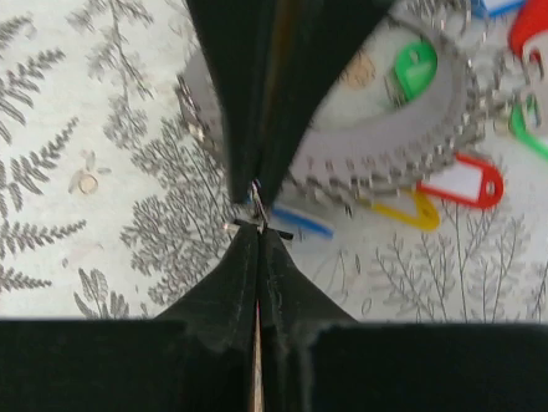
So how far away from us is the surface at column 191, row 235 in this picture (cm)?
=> approximately 20.4 cm
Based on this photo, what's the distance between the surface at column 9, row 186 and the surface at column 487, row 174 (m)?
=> approximately 0.205 m
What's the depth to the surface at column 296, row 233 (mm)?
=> approximately 210 mm
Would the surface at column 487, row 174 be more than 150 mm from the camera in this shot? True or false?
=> true
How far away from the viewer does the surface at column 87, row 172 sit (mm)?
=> approximately 199 mm
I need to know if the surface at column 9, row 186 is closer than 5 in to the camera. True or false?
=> false
